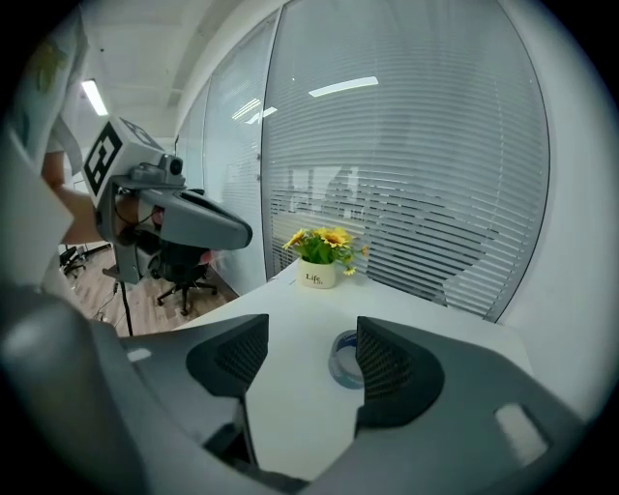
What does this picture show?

A fisheye view past two dark gripper jaws shows a white table with a roll of tape and a pot of yellow flowers, beside a glass partition with blinds, while someone holds another gripper device on the left.

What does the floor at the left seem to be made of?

Wood or wood-look boards

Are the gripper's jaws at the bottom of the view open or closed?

Open

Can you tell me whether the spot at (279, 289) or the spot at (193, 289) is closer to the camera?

The spot at (279, 289).

